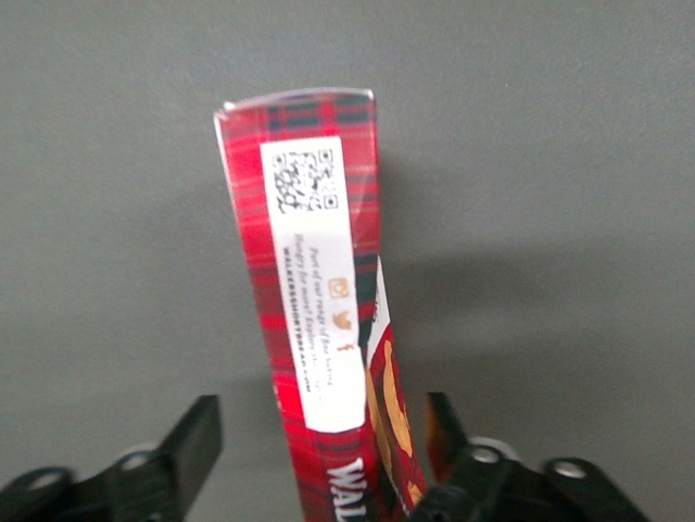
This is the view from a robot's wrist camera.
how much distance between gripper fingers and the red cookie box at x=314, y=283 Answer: 7.7 cm.
